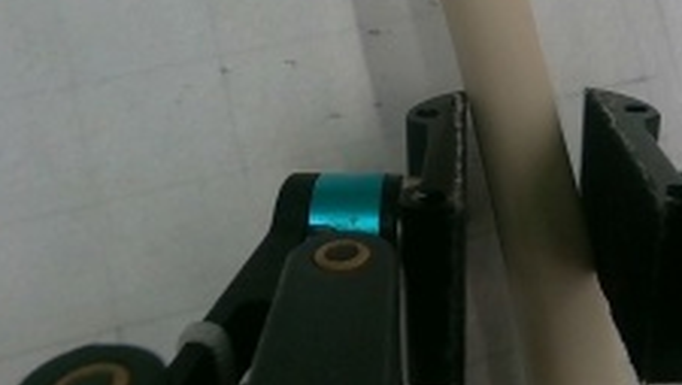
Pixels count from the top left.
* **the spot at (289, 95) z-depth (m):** 0.113
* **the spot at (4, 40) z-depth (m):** 0.115
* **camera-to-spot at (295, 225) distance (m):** 0.077
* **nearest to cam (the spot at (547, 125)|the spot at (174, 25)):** spot at (547, 125)
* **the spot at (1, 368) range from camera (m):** 0.112
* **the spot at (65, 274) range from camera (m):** 0.112
